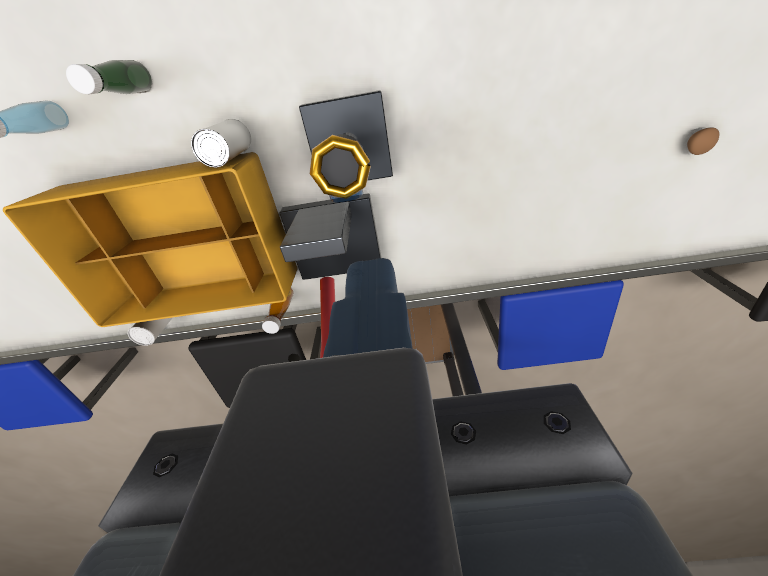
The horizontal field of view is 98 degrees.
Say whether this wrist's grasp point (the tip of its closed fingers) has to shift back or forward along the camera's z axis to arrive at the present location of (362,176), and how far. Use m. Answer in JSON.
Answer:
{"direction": "forward", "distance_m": 0.287}

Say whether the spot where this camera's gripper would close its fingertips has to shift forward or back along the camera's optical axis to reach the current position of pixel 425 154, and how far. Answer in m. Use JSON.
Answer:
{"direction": "forward", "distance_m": 0.466}

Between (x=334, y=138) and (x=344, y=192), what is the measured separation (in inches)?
2.71

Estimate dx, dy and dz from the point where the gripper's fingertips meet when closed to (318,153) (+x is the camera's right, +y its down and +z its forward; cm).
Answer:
(-7.9, -17.1, 27.0)

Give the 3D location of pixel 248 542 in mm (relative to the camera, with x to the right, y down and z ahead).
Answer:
(-14, 27, 35)

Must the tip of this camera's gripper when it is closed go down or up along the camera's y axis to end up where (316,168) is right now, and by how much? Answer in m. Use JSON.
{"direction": "up", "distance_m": 0.155}

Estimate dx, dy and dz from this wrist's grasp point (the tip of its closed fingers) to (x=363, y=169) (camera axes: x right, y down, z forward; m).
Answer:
(-0.022, -0.155, 0.282)

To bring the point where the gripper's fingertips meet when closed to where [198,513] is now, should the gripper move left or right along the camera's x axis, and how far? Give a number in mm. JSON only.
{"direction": "left", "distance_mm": 17}

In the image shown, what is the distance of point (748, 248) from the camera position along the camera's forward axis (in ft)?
2.446

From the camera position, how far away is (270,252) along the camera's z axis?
1.993 feet

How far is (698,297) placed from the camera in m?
1.809

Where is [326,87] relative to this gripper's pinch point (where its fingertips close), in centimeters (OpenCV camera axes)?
(-9.2, -33.6, 40.3)

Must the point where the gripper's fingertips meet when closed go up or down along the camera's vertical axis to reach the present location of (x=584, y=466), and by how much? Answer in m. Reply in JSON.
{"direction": "down", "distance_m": 0.032}

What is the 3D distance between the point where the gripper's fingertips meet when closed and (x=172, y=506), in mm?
111

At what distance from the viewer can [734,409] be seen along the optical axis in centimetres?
237.4

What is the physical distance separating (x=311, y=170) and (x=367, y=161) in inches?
2.95

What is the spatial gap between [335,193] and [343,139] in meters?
0.070

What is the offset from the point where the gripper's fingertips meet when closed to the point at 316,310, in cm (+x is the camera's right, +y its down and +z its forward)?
(-15.8, 5.6, 64.8)

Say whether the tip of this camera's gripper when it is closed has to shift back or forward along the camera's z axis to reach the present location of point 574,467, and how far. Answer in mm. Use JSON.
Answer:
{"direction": "back", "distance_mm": 101}

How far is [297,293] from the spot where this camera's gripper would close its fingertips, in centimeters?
66.6
